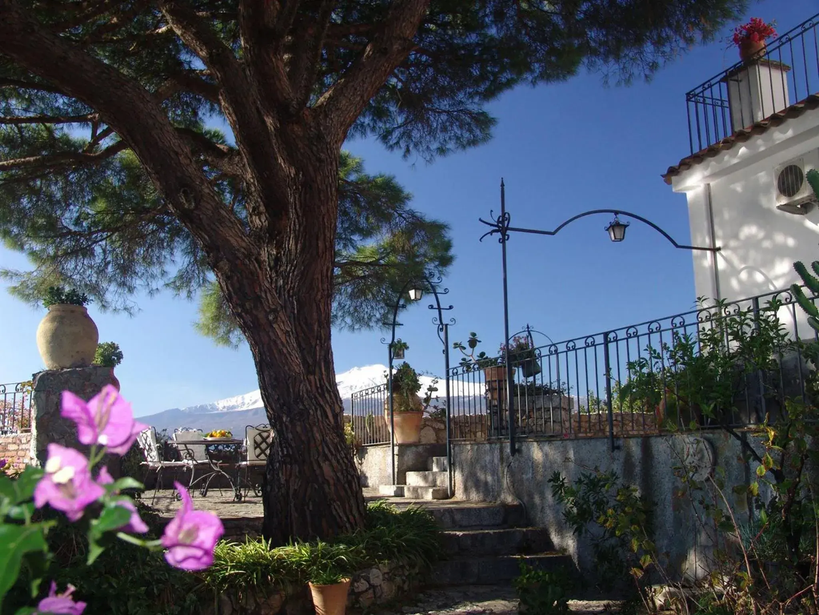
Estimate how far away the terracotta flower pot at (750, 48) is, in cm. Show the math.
Edge pixels: (738, 47), (765, 47)
Actual size ≈ 33.5 cm
Size in pixels = 765 − 738 = 27 px
Focal length ≈ 740 px
Depth = focal length × actual size ÷ size in pixels = 740 × 33.5 ÷ 27 = 918.1 cm
